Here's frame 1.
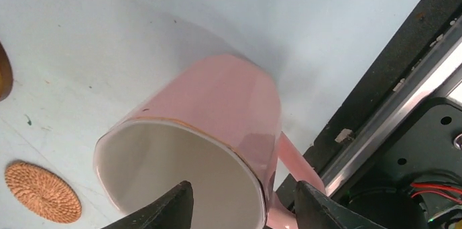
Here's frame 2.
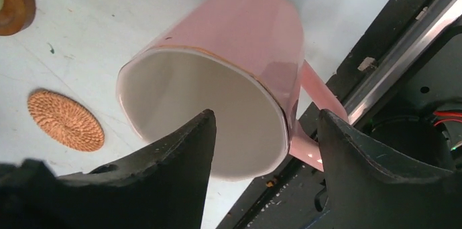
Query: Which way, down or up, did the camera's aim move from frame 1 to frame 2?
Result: Down.
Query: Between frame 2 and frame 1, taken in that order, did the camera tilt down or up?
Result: Up.
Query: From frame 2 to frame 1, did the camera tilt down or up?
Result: Up.
